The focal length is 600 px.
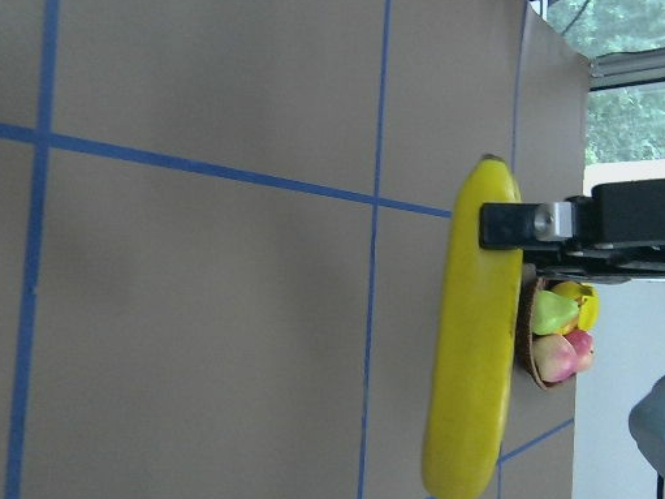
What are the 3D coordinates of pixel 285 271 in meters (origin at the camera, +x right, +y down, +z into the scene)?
(-0.044, 0.021, 0.575)

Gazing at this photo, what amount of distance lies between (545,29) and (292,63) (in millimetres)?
647

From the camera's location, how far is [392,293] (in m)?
0.704

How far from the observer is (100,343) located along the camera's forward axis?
17.08 inches

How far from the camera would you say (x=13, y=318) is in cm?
38.4

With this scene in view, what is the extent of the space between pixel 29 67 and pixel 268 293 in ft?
0.885

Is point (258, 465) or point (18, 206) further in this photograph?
point (258, 465)

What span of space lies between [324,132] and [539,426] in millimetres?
684

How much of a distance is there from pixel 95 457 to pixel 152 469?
0.053 metres

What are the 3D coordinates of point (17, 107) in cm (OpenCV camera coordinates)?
(-19.9, -9.0, 38.3)

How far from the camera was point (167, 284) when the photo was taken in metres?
0.477

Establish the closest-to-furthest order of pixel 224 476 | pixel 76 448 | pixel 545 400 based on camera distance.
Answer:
pixel 76 448, pixel 224 476, pixel 545 400

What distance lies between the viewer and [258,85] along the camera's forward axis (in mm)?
540

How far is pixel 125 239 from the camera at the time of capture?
1.470 ft

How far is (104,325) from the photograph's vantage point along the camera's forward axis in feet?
1.431

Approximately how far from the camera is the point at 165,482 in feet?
1.571

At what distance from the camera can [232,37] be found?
51.6 cm

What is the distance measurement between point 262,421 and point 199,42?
0.336m

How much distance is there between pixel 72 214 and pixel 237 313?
17.1cm

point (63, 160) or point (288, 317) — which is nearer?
point (63, 160)

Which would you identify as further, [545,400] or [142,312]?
[545,400]

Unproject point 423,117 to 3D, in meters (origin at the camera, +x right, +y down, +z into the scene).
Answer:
(0.112, -0.161, 0.739)

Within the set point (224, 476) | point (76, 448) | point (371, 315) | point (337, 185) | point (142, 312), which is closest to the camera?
point (76, 448)
